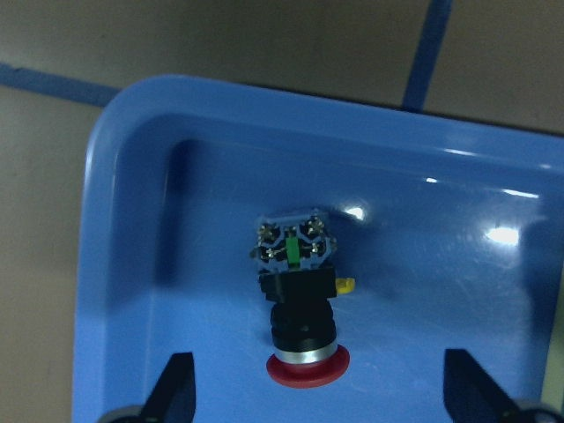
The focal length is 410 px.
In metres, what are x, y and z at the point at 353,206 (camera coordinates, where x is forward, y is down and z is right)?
(0.197, -0.002, 0.033)

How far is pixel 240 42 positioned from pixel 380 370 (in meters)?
0.18

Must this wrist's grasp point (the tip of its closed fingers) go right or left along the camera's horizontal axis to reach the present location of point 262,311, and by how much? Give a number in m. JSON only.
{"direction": "left", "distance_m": 0.024}

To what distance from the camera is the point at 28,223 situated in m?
0.20

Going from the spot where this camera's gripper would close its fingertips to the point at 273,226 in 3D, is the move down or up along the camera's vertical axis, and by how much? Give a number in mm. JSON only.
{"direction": "up", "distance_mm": 51}

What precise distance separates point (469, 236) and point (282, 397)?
0.13 meters

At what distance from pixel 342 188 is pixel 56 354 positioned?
0.569 feet

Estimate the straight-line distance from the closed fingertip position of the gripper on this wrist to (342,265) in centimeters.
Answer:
5.5

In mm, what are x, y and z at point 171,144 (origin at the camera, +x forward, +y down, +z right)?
(185, -30, -52)

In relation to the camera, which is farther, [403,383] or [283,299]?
[403,383]

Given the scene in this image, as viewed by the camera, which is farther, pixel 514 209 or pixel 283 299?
pixel 514 209

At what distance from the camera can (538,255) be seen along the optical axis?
200 mm

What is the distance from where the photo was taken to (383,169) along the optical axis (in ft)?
0.63

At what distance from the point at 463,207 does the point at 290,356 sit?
107 mm

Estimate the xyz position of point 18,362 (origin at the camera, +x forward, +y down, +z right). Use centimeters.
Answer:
(21.7, 8.1, -14.3)

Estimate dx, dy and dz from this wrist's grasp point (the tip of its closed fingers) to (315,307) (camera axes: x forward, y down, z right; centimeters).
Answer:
(1.7, -1.6, 0.1)

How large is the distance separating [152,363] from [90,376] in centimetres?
3.3

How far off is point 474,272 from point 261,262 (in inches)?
4.23

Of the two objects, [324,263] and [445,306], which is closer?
[324,263]

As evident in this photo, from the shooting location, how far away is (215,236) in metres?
0.20

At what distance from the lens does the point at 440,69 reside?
187 mm

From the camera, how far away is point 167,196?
0.20 meters

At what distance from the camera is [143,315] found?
202 mm

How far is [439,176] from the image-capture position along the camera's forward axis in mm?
193

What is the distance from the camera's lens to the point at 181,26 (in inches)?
7.27
